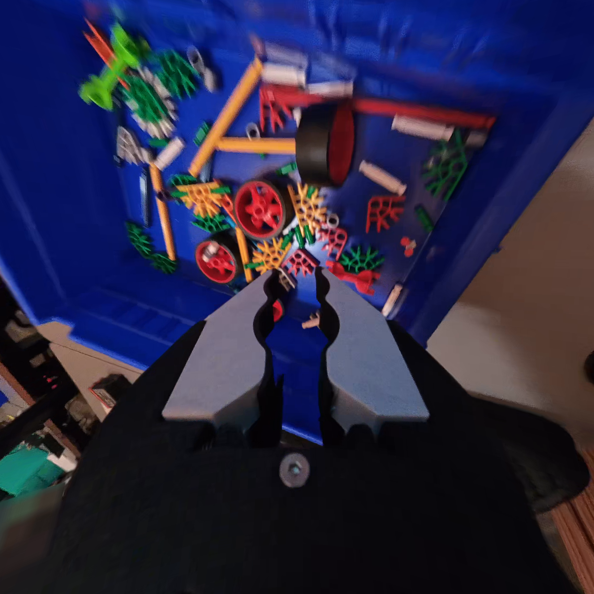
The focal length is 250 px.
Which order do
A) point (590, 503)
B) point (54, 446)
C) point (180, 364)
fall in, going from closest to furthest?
point (180, 364), point (590, 503), point (54, 446)

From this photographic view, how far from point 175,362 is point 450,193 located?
0.566 ft

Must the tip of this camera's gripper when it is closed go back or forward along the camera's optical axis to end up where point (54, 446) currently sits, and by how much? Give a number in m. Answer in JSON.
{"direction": "forward", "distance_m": 1.592}

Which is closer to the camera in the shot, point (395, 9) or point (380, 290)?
point (395, 9)

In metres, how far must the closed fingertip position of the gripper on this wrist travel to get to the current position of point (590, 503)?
0.508

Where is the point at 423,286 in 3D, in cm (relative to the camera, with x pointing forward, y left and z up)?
(16.4, -8.3, 0.7)

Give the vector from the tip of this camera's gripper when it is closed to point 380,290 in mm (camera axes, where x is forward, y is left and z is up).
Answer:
(57, -70, -10)

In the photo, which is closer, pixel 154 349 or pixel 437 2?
pixel 437 2

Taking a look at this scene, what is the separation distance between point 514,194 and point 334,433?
16.5cm

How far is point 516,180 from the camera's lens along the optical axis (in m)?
0.109

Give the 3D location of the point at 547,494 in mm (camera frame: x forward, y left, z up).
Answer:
(226, -227, -179)

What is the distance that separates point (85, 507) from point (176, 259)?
0.236 m

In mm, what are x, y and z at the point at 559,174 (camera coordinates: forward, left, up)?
(141, -149, 70)

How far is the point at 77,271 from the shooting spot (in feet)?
0.709

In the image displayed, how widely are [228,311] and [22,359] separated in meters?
2.089

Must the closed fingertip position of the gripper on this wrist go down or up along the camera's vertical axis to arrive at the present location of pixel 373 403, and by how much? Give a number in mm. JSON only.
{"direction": "down", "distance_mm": 43}

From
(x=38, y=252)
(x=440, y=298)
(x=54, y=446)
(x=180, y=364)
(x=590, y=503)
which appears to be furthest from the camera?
(x=54, y=446)

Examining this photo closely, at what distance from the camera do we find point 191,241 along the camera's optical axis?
238 mm

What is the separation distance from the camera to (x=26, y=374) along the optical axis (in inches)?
57.45

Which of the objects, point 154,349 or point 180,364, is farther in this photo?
point 154,349

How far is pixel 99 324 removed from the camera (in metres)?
0.209

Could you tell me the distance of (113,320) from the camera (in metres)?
0.214

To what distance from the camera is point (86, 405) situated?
7.819ft

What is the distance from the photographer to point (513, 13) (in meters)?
0.062

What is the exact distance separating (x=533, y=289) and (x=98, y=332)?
333mm

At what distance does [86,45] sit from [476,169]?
0.261 metres

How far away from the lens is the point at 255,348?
8.2cm
